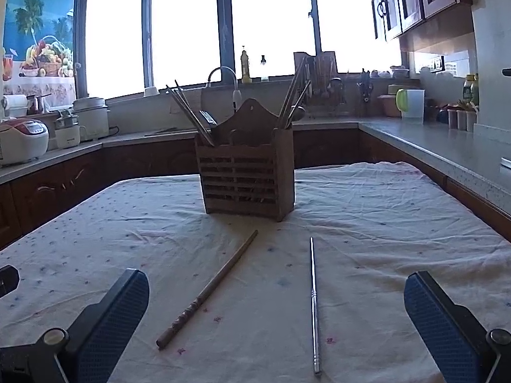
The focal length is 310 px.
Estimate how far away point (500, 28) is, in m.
0.634
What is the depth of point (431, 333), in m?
0.082
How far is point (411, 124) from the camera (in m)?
1.230
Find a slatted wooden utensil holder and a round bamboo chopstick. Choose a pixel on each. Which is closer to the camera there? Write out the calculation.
Slatted wooden utensil holder: at (247, 175), depth: about 47.0 cm
Round bamboo chopstick: at (227, 267), depth: about 33.2 cm
Depths: 33.2 < 47.0
Answer: round bamboo chopstick
